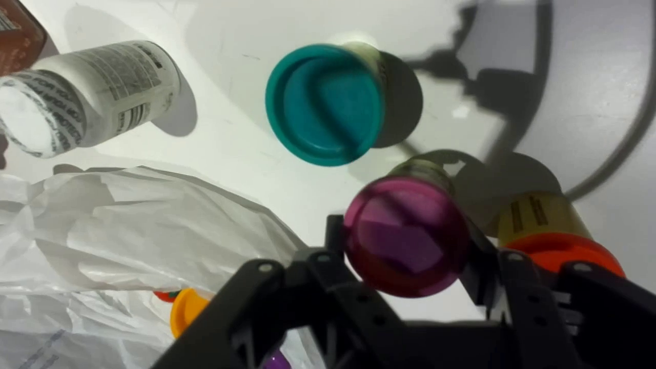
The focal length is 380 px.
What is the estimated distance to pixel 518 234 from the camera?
164mm

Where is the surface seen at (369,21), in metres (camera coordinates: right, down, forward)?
(0.019, -0.080, 0.183)

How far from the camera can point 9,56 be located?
0.788 feet

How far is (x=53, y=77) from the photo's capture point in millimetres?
171

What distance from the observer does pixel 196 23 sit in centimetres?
21.4

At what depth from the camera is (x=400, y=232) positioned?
148 mm

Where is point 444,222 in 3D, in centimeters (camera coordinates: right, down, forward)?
(4.3, 1.3, 14.2)

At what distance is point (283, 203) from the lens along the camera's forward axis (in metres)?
0.255

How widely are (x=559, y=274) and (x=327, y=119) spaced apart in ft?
0.333

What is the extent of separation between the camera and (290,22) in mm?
196

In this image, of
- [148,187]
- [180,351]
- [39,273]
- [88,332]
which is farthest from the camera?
[88,332]

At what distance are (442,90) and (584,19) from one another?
0.204 ft

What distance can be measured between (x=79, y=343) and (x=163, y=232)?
233mm

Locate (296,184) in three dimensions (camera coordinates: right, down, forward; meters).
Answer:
(-0.022, -0.001, 0.245)

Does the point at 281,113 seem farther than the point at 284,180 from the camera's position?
No

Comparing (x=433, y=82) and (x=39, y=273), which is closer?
(x=433, y=82)

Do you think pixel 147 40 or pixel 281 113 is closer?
pixel 281 113

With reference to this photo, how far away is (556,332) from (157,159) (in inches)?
10.44

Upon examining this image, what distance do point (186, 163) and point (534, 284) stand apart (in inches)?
9.12

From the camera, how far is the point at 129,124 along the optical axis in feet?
0.679

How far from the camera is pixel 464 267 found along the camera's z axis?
5.83 inches

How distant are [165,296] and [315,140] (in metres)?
0.201

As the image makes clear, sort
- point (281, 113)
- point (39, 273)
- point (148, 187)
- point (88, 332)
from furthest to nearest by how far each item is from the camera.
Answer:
point (88, 332) → point (148, 187) → point (39, 273) → point (281, 113)
